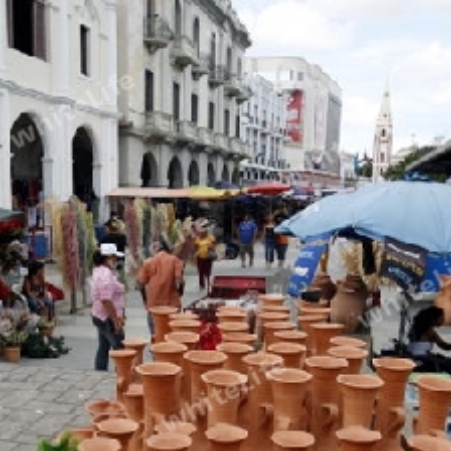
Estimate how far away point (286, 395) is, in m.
2.953
